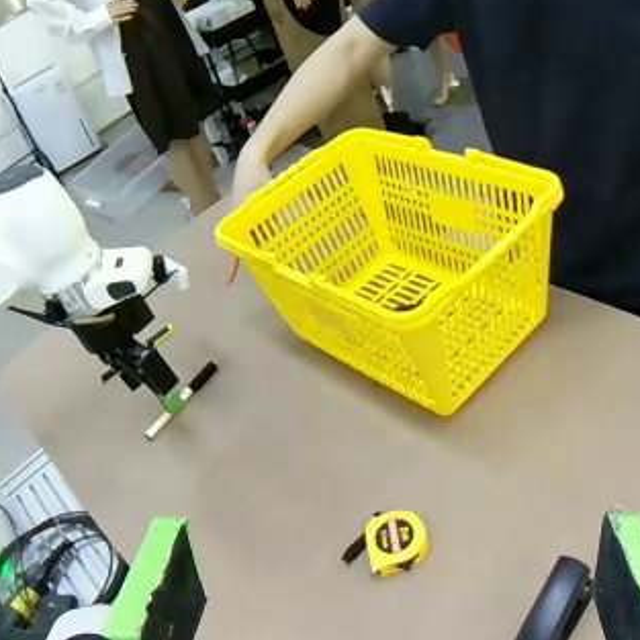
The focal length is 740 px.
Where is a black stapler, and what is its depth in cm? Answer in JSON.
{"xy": [549, 620], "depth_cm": 55.3}
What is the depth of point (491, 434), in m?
0.773
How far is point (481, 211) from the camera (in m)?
0.868
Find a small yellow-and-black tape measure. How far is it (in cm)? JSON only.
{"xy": [391, 542], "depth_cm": 68.4}
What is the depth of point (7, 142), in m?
4.083
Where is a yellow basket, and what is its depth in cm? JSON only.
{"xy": [397, 262], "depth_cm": 103.1}
